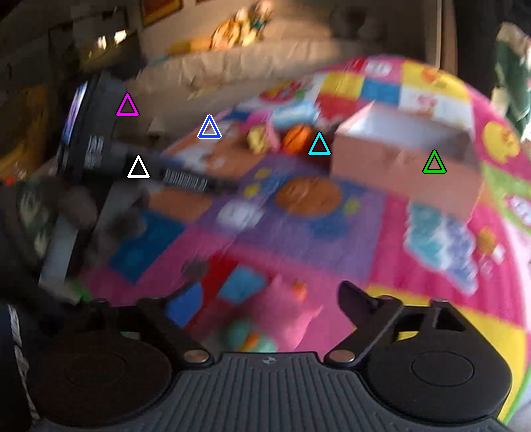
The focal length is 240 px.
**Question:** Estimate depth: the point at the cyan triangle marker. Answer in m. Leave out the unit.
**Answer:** 0.387

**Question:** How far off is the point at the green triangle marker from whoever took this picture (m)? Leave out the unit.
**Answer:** 0.227

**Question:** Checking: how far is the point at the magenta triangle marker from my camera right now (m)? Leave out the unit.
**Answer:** 1.674

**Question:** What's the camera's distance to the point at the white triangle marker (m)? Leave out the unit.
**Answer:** 0.175

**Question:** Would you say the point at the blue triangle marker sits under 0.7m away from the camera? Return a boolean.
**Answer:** True

